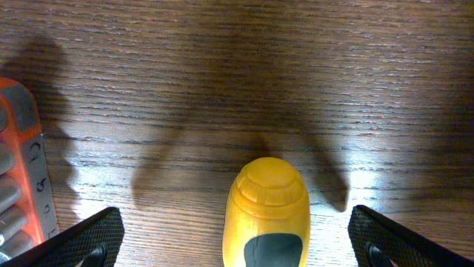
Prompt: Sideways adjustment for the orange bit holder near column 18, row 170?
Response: Maybe 7.8 cm to the left.

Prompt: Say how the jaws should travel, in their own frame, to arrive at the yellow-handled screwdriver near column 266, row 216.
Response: It's 0.9 cm to the right, 2.1 cm up and 1.9 cm back.

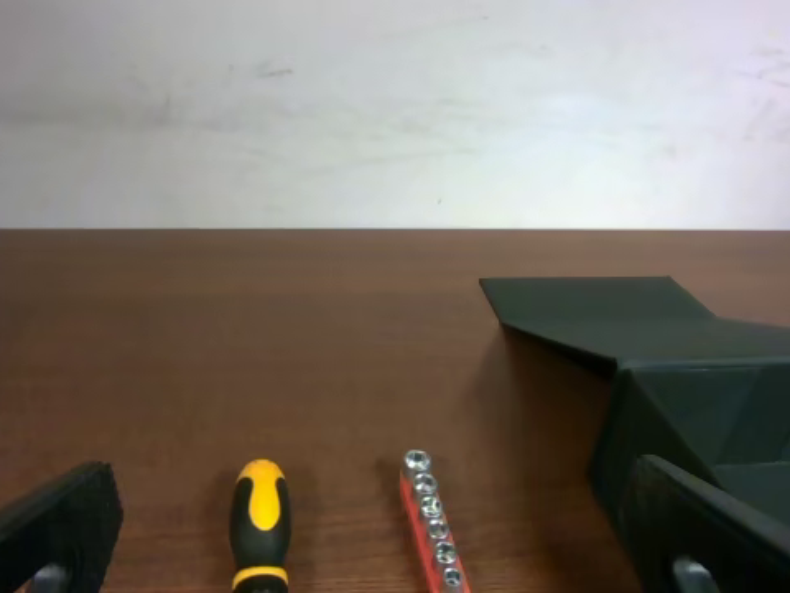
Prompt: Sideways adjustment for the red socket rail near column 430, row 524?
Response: Maybe 2.7 cm to the right.

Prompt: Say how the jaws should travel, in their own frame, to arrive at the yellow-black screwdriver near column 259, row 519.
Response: It's 5.6 cm to the left, 13.6 cm down and 11.2 cm forward.

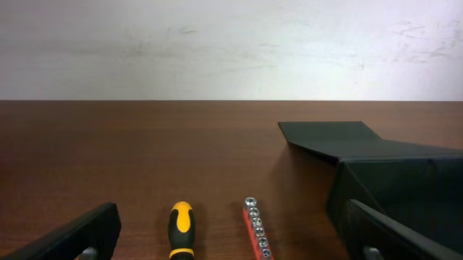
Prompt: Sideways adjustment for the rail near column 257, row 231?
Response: Maybe 2.8 cm to the right.

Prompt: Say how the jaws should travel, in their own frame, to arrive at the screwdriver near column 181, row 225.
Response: It's 5.6 cm to the left, 13.5 cm down and 11.4 cm forward.

